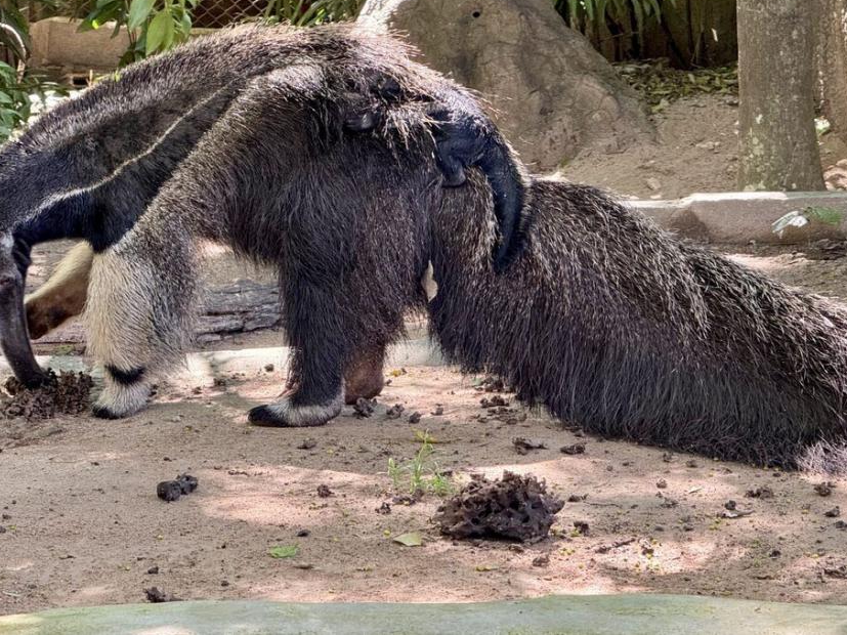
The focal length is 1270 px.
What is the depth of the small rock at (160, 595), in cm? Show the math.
Opposite edges: (145, 598), (180, 598)
Physical size ~ 9.7 cm
Size in pixels = 180 - 145 = 35 px
Distance = focal length * physical size / size in pixels = 1270 * 9.7 / 35 = 352.0 cm
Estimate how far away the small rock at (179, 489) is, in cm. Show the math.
Opposite edges: (156, 495), (198, 480)
Physical size ~ 15.9 cm
Size in pixels = sqrt((198 - 156)**2 + (495 - 480)**2) = 45 px
Distance = focal length * physical size / size in pixels = 1270 * 15.9 / 45 = 448.7 cm
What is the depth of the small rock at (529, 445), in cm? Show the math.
Opposite edges: (512, 440), (545, 448)
Physical size ~ 13.9 cm
Size in pixels = sqrt((545 - 512)**2 + (448 - 440)**2) = 34 px
Distance = focal length * physical size / size in pixels = 1270 * 13.9 / 34 = 519.2 cm
